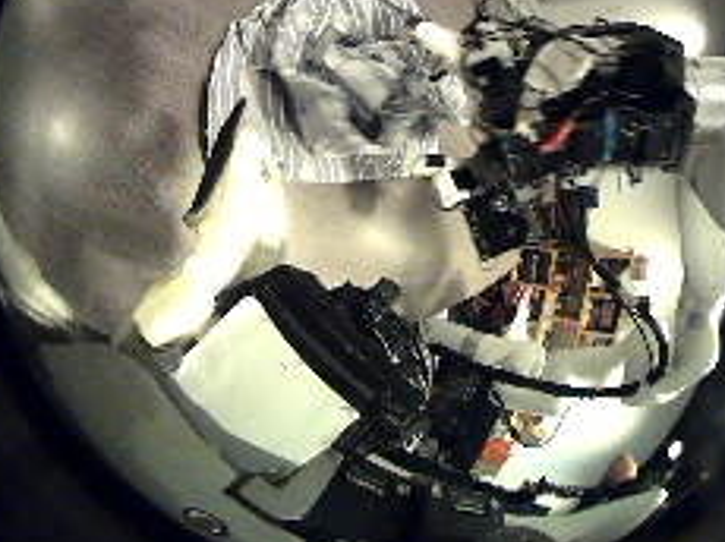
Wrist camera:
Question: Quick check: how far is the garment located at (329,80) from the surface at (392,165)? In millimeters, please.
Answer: Approximately 153 millimeters.

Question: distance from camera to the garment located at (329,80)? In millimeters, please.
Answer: Approximately 217 millimeters.

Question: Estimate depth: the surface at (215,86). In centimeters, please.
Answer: Approximately 15.6 centimeters.

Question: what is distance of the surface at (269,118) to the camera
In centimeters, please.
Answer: Approximately 20.4 centimeters.

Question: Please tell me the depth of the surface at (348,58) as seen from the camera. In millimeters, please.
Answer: Approximately 213 millimeters.

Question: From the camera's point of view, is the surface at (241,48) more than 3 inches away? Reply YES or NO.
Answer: YES.

